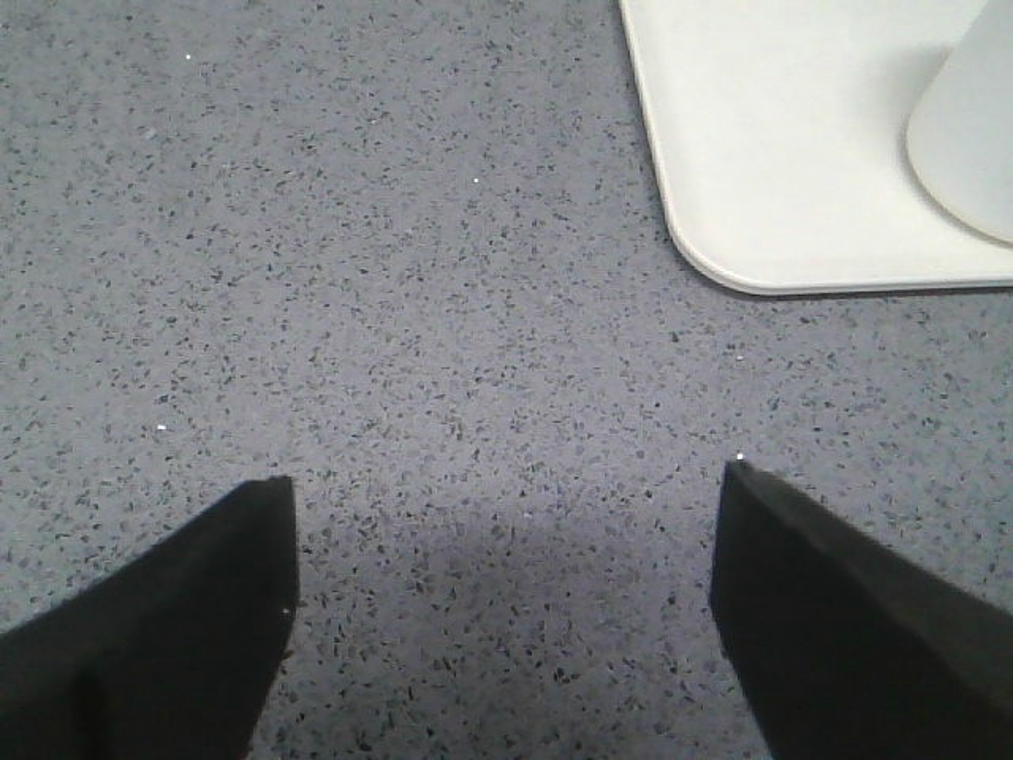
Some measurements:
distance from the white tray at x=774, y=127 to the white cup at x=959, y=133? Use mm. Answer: 68 mm
